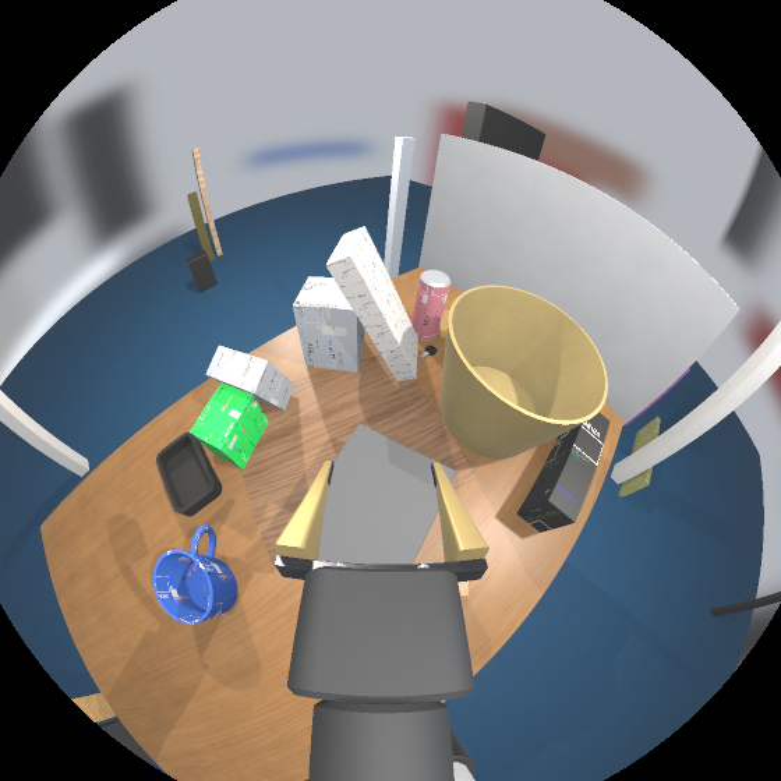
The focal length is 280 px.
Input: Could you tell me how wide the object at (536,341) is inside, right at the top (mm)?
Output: 230
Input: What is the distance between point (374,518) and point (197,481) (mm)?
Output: 279
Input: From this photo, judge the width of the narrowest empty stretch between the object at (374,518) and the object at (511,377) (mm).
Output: 61
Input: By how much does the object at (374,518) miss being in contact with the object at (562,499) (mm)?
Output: 124
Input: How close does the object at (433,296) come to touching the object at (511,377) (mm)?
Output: 61
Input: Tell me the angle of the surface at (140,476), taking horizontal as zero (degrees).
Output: 0
